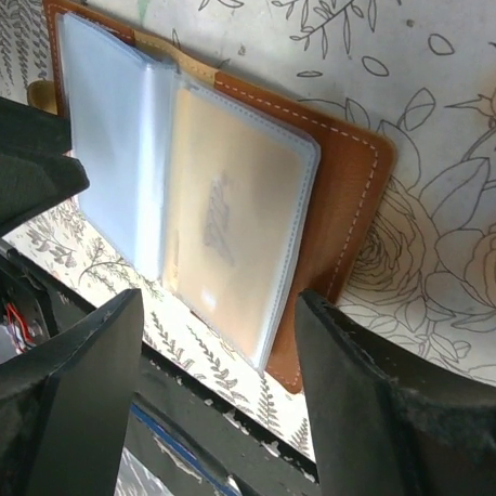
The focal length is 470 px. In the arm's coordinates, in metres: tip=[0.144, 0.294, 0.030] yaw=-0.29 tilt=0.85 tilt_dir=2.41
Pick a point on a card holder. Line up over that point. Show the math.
Card holder: pixel (200, 170)
Going straight down, the gripper lands at: (249, 279)
Error right in the picture ≈ -0.024 m
Error up in the picture ≈ 0.032 m
Picture right, in the arm's axes = (cos(yaw), sin(yaw)) = (cos(-0.29), sin(-0.29)) = (0.958, -0.286)
Picture up, in the arm's axes = (-sin(yaw), cos(yaw)) = (0.286, 0.958)
Move = error right × picture right + error up × picture up = -0.024 × (0.958, -0.286) + 0.032 × (0.286, 0.958) = (-0.014, 0.038) m
New position = tip + move = (0.144, 0.294) + (-0.014, 0.038) = (0.130, 0.332) m
Length of the move = √((-0.014)² + 0.038²) = 0.040 m
Already lined up (within 0.02 m)? 0.040 ≥ 0.02, so no
